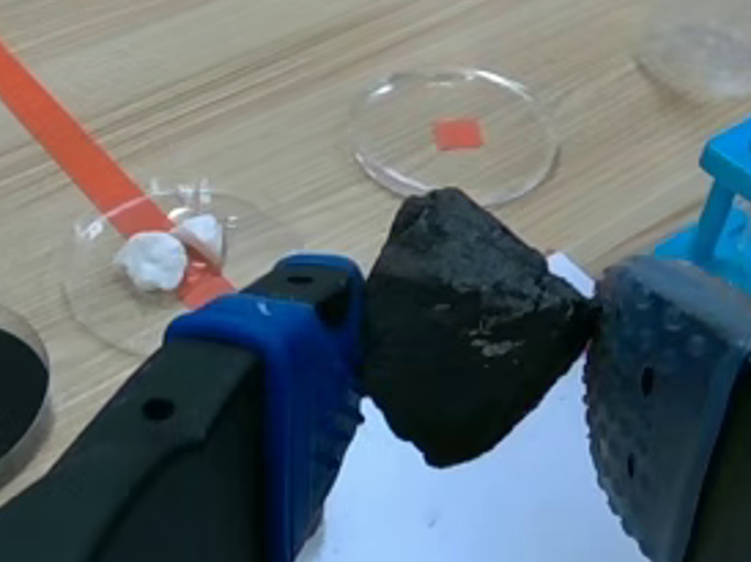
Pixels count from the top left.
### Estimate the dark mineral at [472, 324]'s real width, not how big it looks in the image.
about 27 mm

